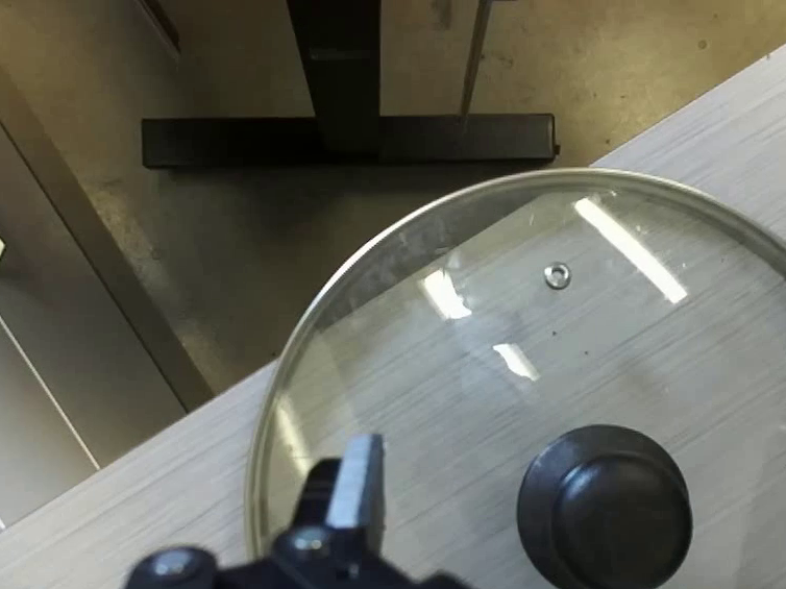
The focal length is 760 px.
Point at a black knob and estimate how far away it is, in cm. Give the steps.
Pixel: (621, 522)
Edges: (517, 527), (688, 498)
Span in the image = √((688 - 517)² + (527 - 498)²) = 173 px
Real span ≈ 5.8 cm
Distance = focal length · real span / span in the image = 760 · 5.8 / 173 = 25.5 cm
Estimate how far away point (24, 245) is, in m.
0.90
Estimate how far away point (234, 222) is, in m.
1.22
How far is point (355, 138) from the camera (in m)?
1.06
